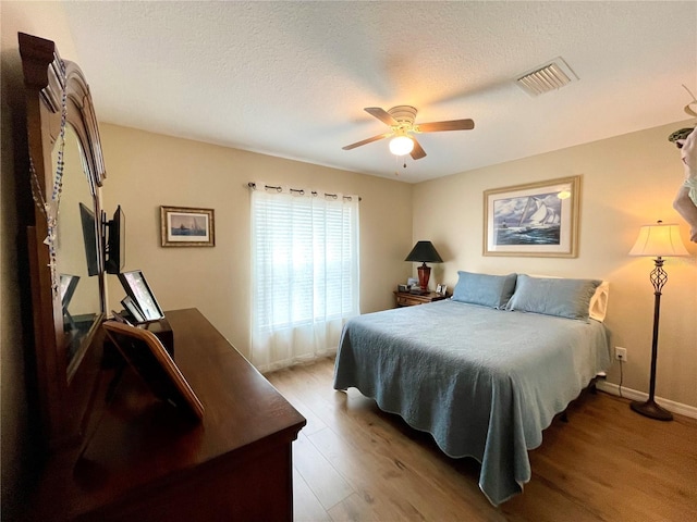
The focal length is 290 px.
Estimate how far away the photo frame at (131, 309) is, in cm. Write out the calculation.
Endpoints: (123, 297), (141, 323)
Actual size ~ 13.9 cm
Apparent size = sqrt((141 - 123)**2 + (323 - 297)**2) = 32 px
Distance = focal length * actual size / apparent size = 290 * 13.9 / 32 = 126.0 cm
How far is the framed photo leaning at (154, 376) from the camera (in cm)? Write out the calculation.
Endpoints: (119, 322), (200, 420)
Actual size ~ 32.0 cm
Apparent size = sqrt((200 - 119)**2 + (420 - 322)**2) = 127 px
Distance = focal length * actual size / apparent size = 290 * 32.0 / 127 = 73.1 cm
